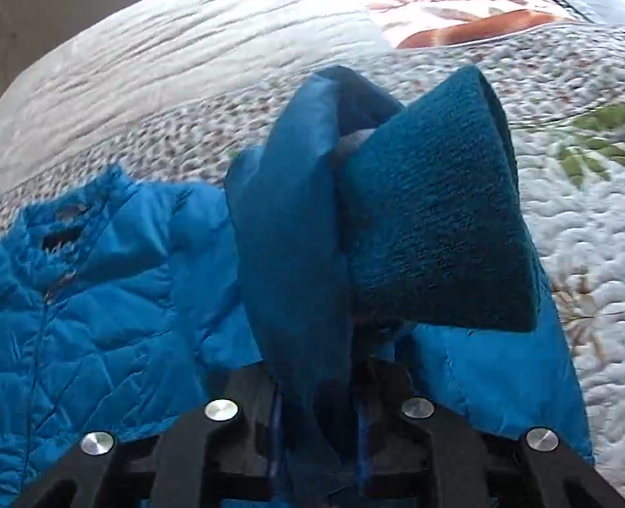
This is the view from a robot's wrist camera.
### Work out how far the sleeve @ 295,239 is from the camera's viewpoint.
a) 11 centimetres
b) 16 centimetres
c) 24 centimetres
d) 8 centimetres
d

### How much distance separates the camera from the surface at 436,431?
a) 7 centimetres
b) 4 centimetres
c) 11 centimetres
a

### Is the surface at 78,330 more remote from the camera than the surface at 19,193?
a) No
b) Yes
a

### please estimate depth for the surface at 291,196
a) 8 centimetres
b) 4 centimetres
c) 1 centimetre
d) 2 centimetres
a

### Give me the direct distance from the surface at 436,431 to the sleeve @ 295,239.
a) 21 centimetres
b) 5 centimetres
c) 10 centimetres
b

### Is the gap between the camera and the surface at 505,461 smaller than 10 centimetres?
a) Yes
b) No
a

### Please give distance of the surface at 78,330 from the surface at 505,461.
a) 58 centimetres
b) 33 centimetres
b

